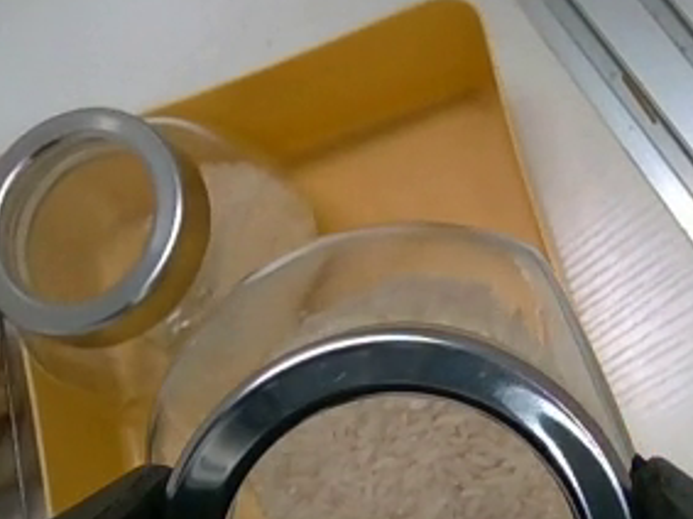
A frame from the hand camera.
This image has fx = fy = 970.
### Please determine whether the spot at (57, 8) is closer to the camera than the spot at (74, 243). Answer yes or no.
No

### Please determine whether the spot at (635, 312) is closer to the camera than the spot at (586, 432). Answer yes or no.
No

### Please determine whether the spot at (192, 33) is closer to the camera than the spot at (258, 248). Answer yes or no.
No

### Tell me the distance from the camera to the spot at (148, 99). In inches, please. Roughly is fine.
16 in

